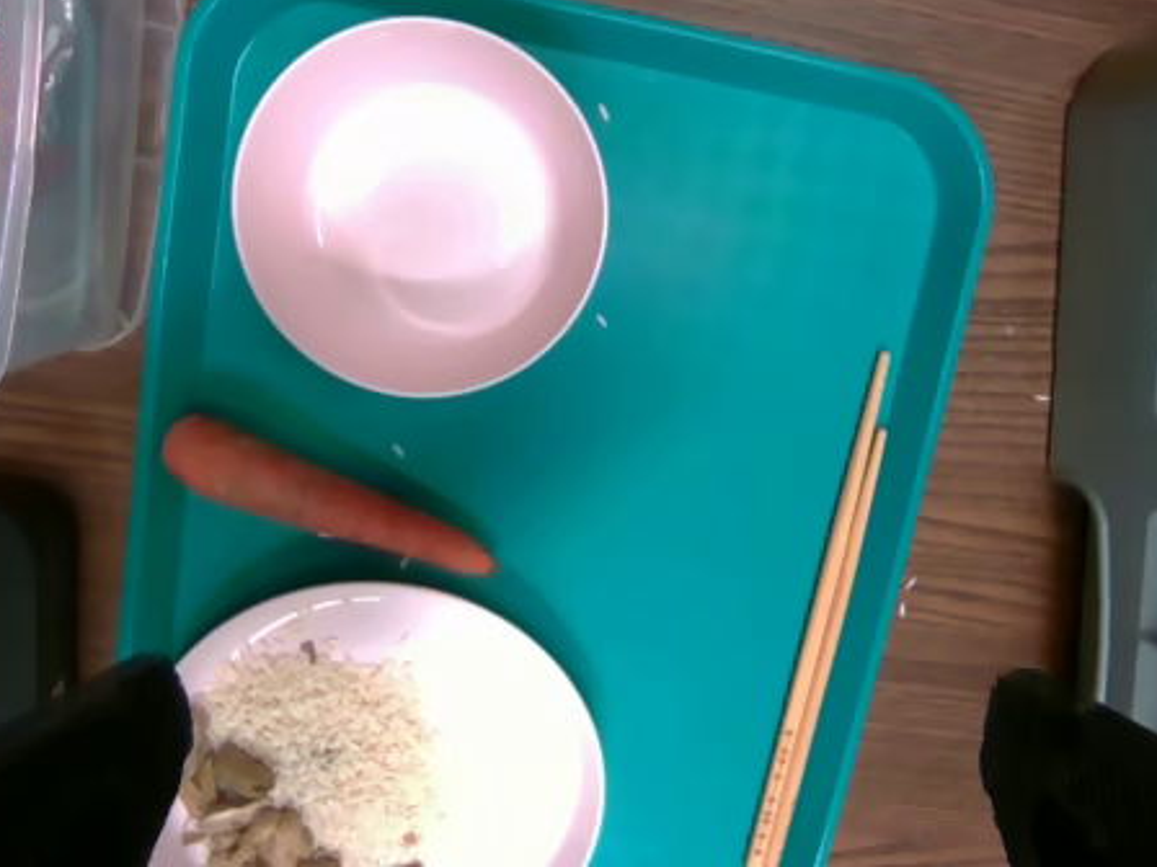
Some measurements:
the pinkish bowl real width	4.7 inches.
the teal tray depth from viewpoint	13.5 inches.
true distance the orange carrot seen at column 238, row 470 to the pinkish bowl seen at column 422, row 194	4.7 inches.
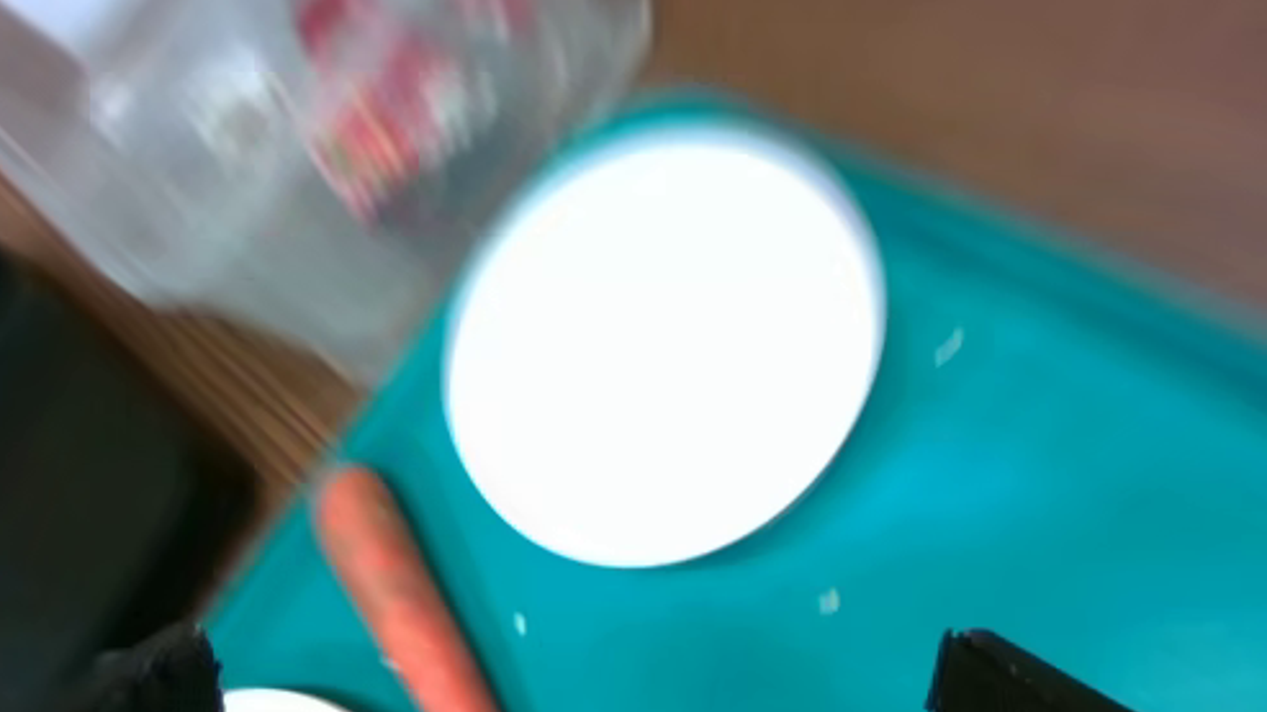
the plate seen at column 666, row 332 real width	4.7 inches.
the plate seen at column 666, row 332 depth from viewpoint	10.4 inches.
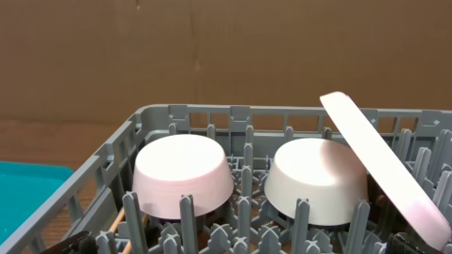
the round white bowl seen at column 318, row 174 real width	4.1 inches.
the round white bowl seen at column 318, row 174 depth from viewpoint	12.1 inches.
